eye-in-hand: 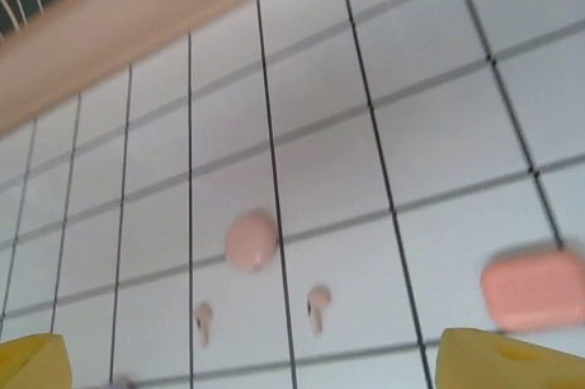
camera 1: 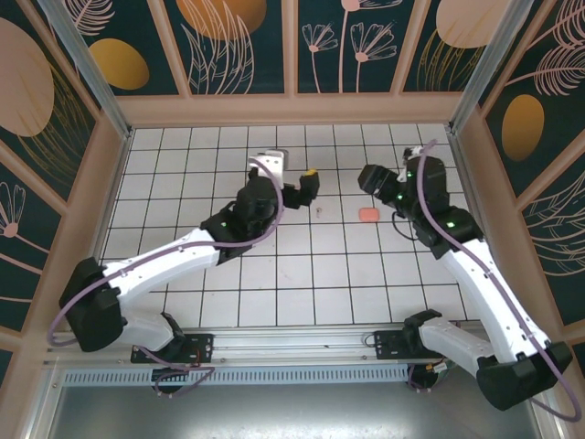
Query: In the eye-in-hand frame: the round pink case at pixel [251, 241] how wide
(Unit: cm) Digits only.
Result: 4.8
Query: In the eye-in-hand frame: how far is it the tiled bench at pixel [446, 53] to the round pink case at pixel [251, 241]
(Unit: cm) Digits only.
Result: 22.7
